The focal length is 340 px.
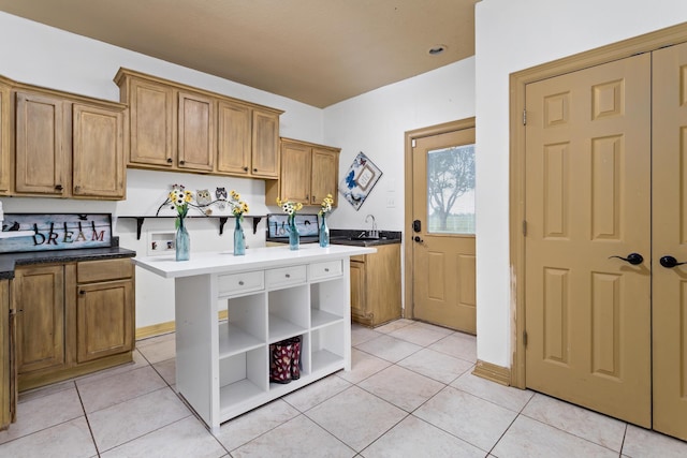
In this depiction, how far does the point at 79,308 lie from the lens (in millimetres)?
2469

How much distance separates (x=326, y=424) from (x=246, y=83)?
11.8 ft

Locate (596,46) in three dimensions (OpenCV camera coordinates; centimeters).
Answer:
(148, -107, 200)

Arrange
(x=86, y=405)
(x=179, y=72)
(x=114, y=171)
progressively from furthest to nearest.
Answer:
1. (x=179, y=72)
2. (x=114, y=171)
3. (x=86, y=405)

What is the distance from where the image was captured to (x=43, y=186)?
8.29 feet

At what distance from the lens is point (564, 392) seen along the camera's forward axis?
214 cm

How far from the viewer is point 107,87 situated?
120 inches

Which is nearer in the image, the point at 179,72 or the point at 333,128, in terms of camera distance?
the point at 179,72

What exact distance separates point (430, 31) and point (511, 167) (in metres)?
1.42

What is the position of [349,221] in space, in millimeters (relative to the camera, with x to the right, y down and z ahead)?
(78, -100, 4531)

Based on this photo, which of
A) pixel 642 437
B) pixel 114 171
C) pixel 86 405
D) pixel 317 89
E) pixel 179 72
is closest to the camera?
pixel 642 437

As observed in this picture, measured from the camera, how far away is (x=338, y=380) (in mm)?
2430

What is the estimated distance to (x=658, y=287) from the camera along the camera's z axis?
1.83m

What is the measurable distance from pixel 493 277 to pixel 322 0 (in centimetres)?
234

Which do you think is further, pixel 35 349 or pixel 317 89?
pixel 317 89

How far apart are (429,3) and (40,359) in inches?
146

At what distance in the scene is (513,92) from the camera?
231cm

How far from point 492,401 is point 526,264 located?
35.8 inches

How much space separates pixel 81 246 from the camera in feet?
9.54

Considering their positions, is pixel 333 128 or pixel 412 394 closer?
pixel 412 394

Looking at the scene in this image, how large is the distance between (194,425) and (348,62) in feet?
10.8

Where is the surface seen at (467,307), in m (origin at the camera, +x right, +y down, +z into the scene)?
(1.25, 0.79, 3.43)

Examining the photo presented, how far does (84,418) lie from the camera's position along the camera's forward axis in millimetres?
1981
